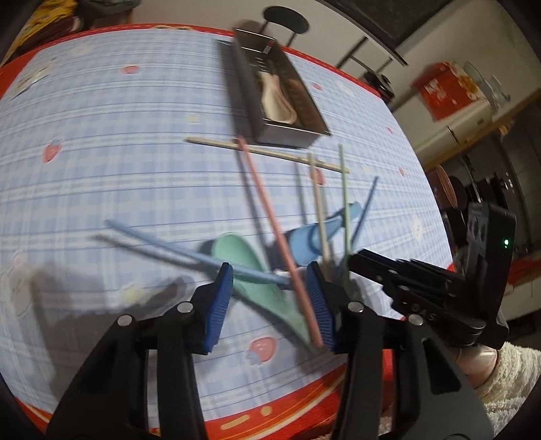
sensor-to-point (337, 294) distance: 9 centimetres.
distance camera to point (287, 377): 16 centimetres.
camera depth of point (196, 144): 20 centimetres.
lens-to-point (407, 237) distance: 33 centimetres.
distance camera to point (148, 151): 17 centimetres.
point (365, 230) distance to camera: 27 centimetres.
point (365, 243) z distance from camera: 26 centimetres.
